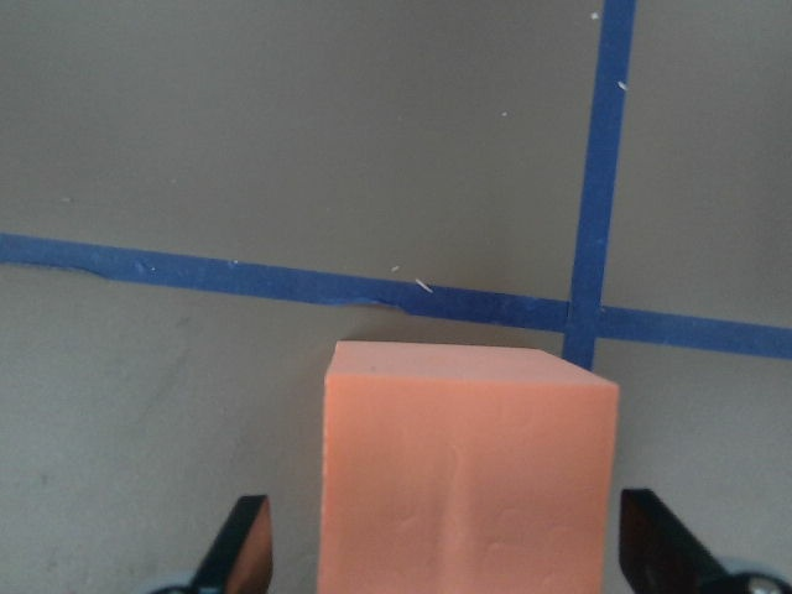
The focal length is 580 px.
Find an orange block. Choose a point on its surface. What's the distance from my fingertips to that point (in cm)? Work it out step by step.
Where the fingertips would meet: pixel (441, 505), depth ≈ 16.0 cm
Orange block: pixel (468, 454), depth ≈ 11.7 cm
Ahead = object depth - fingertip depth = 11.7 - 16.0 = -4.3 cm
Right of the fingertips ≈ 0.2 cm
Down from the fingertips ≈ -2.6 cm
Distance = √(ahead² + right² + down²) = √((-4.3)² + 0.2² + (-2.6)²) = 5.0 cm
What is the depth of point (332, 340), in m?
0.175
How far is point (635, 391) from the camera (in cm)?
17.9
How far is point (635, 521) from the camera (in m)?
0.124
